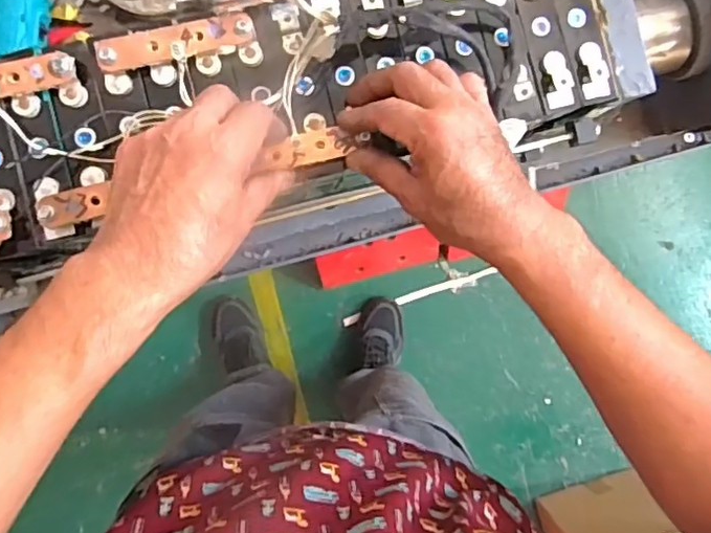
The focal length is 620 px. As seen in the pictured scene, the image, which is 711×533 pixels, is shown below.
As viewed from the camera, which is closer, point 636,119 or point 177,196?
point 177,196

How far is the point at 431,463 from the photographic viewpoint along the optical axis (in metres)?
0.435

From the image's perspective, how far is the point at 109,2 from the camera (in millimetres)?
692

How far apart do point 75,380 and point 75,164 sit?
185 millimetres

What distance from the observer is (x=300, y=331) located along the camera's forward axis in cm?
143.7

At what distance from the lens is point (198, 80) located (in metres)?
0.438

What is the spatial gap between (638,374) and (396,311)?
1067 mm

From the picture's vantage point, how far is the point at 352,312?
1.444 m

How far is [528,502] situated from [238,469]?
127.3cm

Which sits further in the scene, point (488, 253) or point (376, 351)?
point (376, 351)

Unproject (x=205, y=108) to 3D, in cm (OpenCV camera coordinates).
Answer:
(-8.9, -9.6, 36.8)

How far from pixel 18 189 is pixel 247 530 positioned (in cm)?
27.3

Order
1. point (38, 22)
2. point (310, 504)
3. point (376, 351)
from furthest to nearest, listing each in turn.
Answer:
point (376, 351)
point (38, 22)
point (310, 504)

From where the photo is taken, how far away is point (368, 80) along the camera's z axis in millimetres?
410

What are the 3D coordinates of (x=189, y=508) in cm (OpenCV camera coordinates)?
(-9.6, 13.9, 38.5)

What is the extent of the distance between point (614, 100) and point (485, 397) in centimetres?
114.5

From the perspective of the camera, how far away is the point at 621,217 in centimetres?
146.4

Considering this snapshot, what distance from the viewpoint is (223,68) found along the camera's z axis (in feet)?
1.434

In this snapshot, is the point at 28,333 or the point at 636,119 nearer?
the point at 28,333

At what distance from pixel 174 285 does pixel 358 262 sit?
1052 mm

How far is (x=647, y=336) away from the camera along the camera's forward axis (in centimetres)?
35.6

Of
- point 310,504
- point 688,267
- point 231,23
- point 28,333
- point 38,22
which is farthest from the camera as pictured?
point 688,267

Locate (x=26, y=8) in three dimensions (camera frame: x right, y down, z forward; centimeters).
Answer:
(-34.3, -27.1, 63.9)
